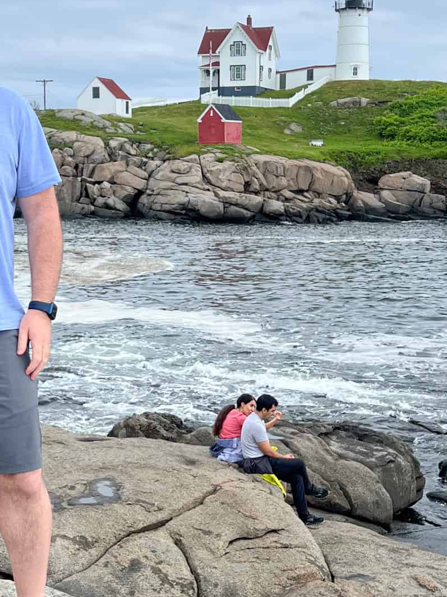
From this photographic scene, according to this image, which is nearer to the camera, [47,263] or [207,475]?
[47,263]

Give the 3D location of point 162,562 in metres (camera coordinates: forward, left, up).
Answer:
(8.04, 0.55, -2.40)

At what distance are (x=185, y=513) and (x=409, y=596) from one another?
2272mm

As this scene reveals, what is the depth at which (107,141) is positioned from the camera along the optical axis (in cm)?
7709

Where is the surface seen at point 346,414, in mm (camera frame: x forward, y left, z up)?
(17920, -2449, -2312)

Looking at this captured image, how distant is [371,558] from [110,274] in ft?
101

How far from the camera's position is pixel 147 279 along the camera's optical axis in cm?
3781

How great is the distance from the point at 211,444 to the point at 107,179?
6107cm

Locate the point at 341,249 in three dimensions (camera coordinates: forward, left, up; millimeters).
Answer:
(52188, -6842, 2828)

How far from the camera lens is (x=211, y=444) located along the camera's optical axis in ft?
45.6

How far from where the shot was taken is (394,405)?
18751 mm

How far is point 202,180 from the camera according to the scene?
71.3m

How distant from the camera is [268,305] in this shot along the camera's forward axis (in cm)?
3186

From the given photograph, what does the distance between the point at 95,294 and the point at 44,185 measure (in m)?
30.1

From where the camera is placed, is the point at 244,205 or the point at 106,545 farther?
the point at 244,205

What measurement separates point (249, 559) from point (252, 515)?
709 millimetres

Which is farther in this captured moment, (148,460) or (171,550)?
(148,460)

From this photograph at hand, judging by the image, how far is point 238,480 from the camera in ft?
32.5

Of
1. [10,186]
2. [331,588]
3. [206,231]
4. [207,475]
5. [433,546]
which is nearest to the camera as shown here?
[10,186]

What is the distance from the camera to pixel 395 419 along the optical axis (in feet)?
58.0

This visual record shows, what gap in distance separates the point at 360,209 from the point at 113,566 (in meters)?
69.1

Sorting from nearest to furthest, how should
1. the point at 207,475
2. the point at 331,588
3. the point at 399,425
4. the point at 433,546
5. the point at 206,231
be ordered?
1. the point at 331,588
2. the point at 207,475
3. the point at 433,546
4. the point at 399,425
5. the point at 206,231

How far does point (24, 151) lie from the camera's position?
13.7 ft
